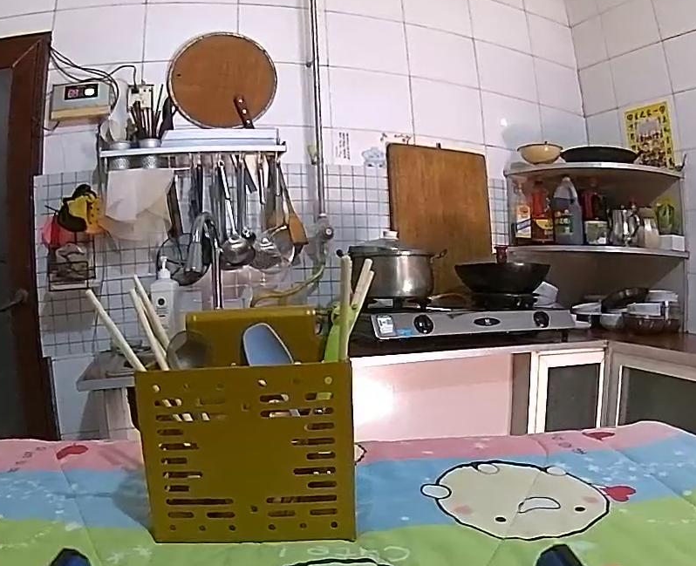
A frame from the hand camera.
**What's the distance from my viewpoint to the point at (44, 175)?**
1.54 metres.

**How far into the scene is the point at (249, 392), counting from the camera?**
0.35 metres.

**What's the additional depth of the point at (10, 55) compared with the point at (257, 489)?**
1.14 metres.

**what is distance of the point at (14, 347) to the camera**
1.51 metres.

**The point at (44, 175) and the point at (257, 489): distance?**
1.59 metres.

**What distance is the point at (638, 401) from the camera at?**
1.48 metres.

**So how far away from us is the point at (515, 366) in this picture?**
1.53 metres.

